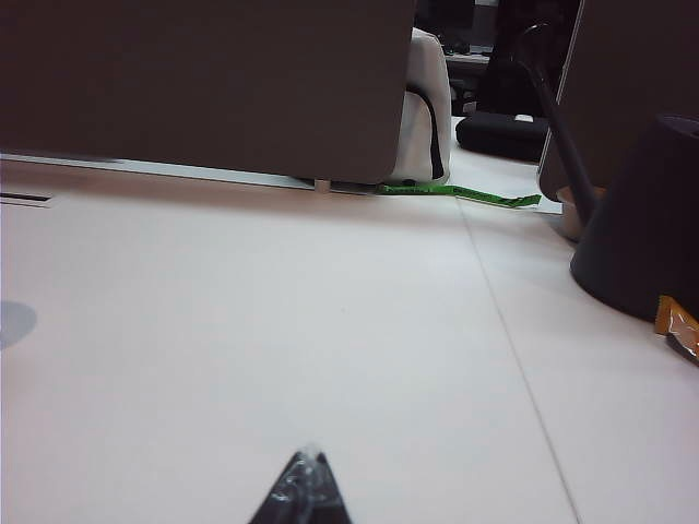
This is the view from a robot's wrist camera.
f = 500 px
point [351, 191] depth from viewpoint:
744mm
point [83, 66] depth value:
646mm
estimated depth of point [405, 120]:
745mm
point [238, 265]/point [87, 59] closer to camera:
point [238, 265]
depth at point [400, 103]:
656mm
point [597, 443] range from camera:
327mm
